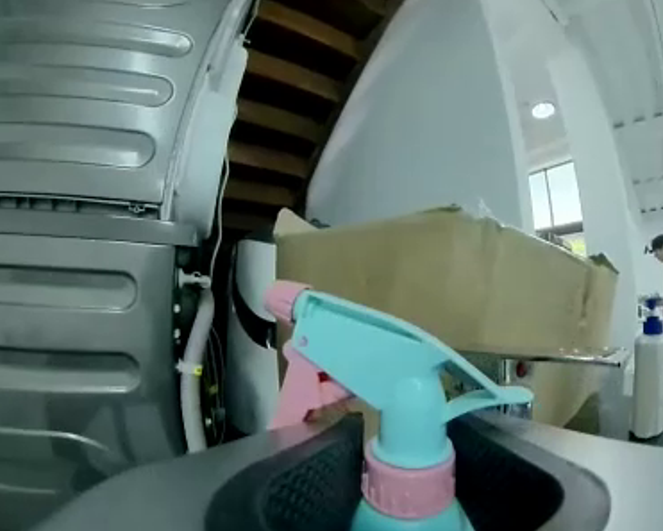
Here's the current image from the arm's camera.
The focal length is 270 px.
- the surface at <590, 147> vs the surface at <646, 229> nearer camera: The surface at <590, 147>
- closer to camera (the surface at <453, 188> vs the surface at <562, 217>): The surface at <453, 188>
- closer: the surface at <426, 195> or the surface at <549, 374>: The surface at <549, 374>
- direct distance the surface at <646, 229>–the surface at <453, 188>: 6299 millimetres
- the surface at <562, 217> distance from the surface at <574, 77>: 5489 millimetres
